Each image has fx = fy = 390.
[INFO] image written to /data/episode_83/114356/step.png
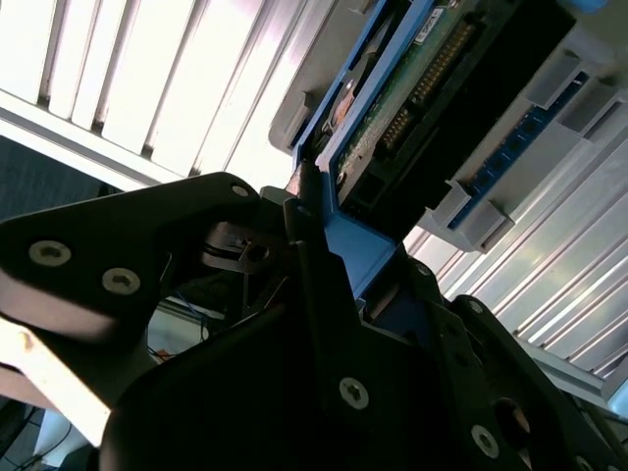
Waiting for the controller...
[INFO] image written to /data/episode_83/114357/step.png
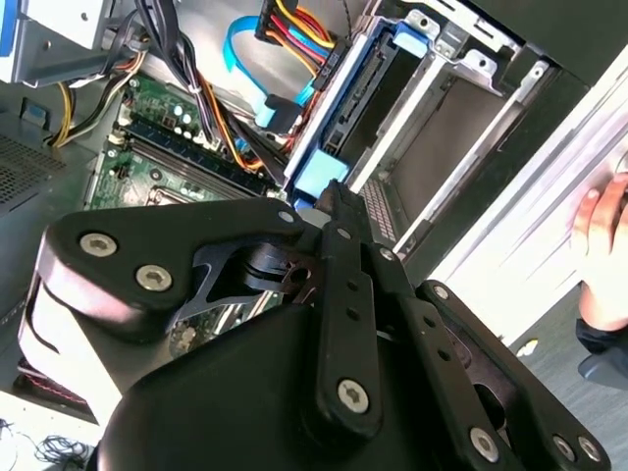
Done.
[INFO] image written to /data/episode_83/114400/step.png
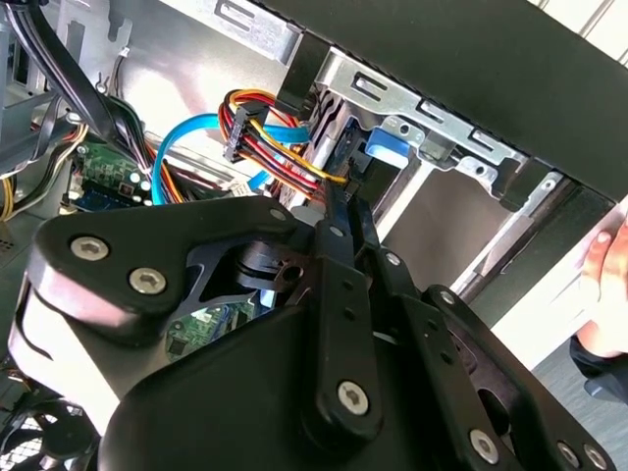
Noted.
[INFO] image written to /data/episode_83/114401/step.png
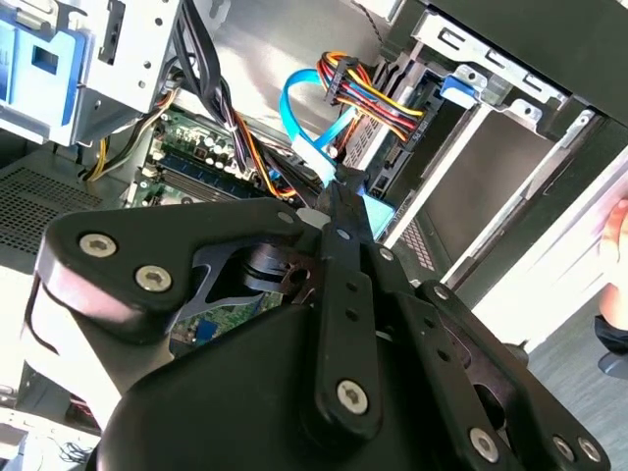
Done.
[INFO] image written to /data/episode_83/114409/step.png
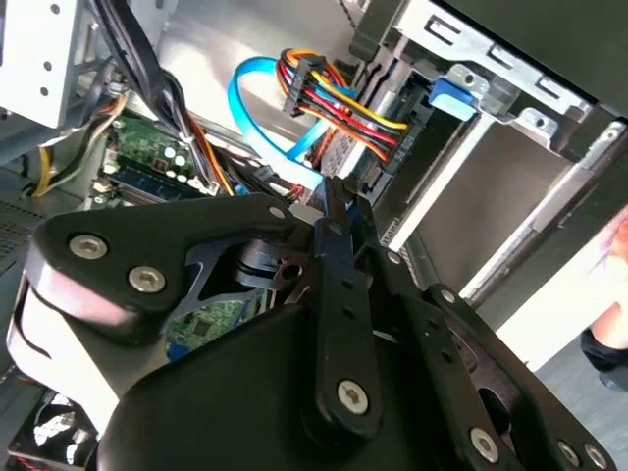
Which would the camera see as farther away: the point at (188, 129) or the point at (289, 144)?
The point at (289, 144).
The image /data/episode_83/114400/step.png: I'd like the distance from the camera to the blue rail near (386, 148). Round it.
0.14 m.
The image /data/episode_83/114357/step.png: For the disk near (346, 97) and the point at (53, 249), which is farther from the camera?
The disk near (346, 97).
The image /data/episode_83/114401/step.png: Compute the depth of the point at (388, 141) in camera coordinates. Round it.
0.22 m.
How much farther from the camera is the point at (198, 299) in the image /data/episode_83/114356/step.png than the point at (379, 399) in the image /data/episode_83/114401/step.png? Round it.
1.13 m.
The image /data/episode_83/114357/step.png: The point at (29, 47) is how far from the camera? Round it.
0.20 m.
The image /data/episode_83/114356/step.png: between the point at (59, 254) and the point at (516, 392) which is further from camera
The point at (516, 392).
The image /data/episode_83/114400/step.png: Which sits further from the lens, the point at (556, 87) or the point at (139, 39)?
The point at (139, 39).
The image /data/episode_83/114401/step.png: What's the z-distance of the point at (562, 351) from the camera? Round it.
1.74 m.
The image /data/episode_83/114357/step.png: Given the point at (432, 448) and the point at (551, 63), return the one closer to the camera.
The point at (432, 448).
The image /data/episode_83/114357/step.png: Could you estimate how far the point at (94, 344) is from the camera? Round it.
0.07 m.
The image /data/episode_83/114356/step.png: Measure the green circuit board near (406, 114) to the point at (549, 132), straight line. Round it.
0.23 m.
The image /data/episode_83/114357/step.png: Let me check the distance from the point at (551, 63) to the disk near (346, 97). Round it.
0.10 m.
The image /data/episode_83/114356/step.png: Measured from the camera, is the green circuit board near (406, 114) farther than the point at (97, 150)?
No.
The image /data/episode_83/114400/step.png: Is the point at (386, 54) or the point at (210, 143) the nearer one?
The point at (386, 54).
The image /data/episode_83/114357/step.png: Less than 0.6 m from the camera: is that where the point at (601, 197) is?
Yes.
